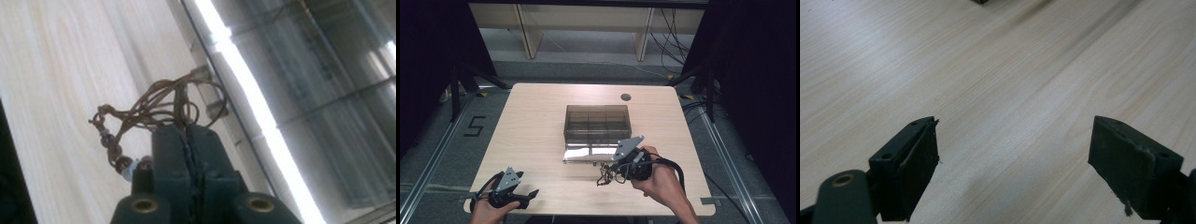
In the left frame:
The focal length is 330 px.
Question: Which lies at the greater depth: the spot at pixel (267, 47) or the spot at pixel (49, 166)?
Answer: the spot at pixel (267, 47)

Question: Find the depth of the spot at pixel (73, 20). I need it in mm.
Answer: 287 millimeters

Question: Depth-wise, which is further back, the spot at pixel (259, 9) or the spot at pixel (45, 83)?
Answer: the spot at pixel (259, 9)

Question: How far is the spot at pixel (47, 137) from me, looking through this camera (mm)?
Answer: 249 millimeters

